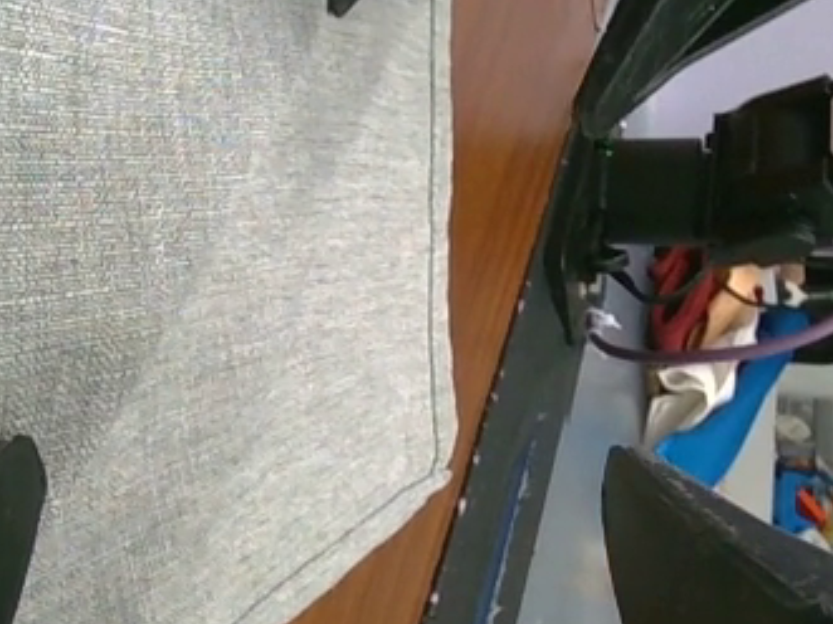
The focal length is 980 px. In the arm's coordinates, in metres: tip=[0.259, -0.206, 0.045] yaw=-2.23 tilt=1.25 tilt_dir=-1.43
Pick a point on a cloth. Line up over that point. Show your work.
Cloth: pixel (31, 154)
Where the gripper would land: (89, 435)
Error right in the image ≈ -0.014 m
Error up in the image ≈ 0.046 m
Image right, in the arm's axes = (cos(yaw), sin(yaw)) = (cos(-2.23), sin(-2.23)) = (-0.612, -0.790)
Image up, in the arm's axes = (-sin(yaw), cos(yaw)) = (0.790, -0.612)
Move = error right · image right + error up · image up = -0.014 · (-0.612, -0.790) + 0.046 · (0.790, -0.612) = (0.045, -0.017) m
Goal = tip + move = (0.259, -0.206) + (0.045, -0.017) = (0.304, -0.223) m
Length of the move = √(0.045² + (-0.017)²) = 0.048 m
Lined up already (within 0.02 m)? 0.048 ≥ 0.02, so no
